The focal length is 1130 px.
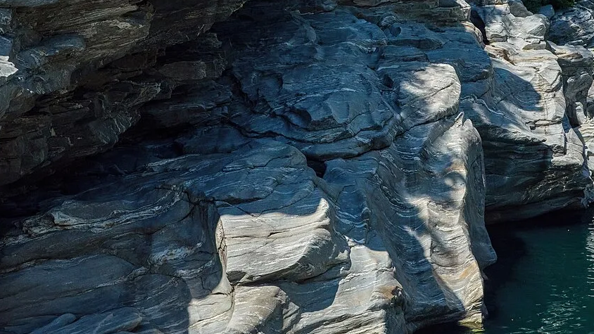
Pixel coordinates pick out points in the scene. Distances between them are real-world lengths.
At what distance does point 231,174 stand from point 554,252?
53.5 ft

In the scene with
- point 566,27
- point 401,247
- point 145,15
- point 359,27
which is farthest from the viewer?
point 566,27

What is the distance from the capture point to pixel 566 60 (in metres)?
57.9

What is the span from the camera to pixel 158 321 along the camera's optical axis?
33.8 metres

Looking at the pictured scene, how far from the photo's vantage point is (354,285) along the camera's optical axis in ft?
115

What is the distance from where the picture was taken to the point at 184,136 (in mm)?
39860

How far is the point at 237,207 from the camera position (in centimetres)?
3519

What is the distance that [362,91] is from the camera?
4145 centimetres

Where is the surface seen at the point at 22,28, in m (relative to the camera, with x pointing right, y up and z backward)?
(-7.06, 3.62, -30.80)

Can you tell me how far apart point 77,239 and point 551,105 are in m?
24.2

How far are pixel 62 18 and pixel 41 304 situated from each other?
27.9 ft

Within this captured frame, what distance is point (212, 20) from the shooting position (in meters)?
37.5

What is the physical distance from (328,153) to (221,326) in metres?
8.20

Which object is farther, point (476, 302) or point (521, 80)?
point (521, 80)

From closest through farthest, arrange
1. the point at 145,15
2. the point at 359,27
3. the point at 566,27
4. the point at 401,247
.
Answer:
the point at 145,15
the point at 401,247
the point at 359,27
the point at 566,27

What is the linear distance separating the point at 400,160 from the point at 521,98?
11.4 m

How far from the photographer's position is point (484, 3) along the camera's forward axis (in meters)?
54.8

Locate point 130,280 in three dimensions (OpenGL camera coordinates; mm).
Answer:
(-4876, -3369, -34785)

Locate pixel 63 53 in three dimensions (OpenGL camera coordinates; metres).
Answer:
(-6.25, 3.10, -31.93)

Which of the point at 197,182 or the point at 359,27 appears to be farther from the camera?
the point at 359,27

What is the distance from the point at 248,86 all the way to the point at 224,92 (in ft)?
2.85

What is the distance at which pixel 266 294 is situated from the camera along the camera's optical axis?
33.5 metres
